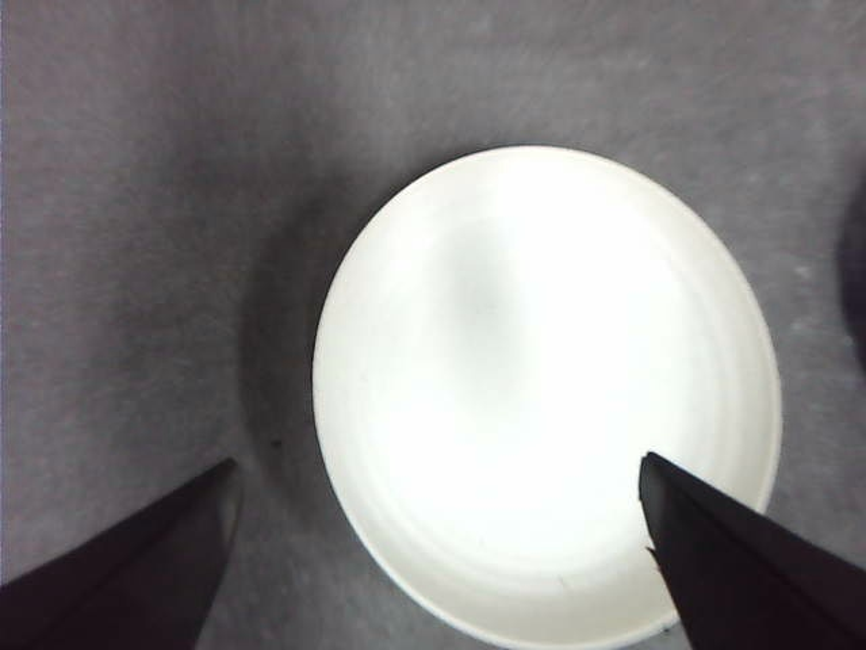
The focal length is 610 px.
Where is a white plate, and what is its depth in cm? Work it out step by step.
Location: (536, 324)
Opposite edges: (396, 581), (689, 209)
Span in pixels = √((689 − 396)² + (581 − 209)²) = 474 px
Actual span ≈ 20.3 cm
Depth = focal length × actual span ÷ span in pixels = 610 × 20.3 ÷ 474 = 26.1 cm
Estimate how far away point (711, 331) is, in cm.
28.5
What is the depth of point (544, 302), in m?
0.28
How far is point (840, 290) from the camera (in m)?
0.33
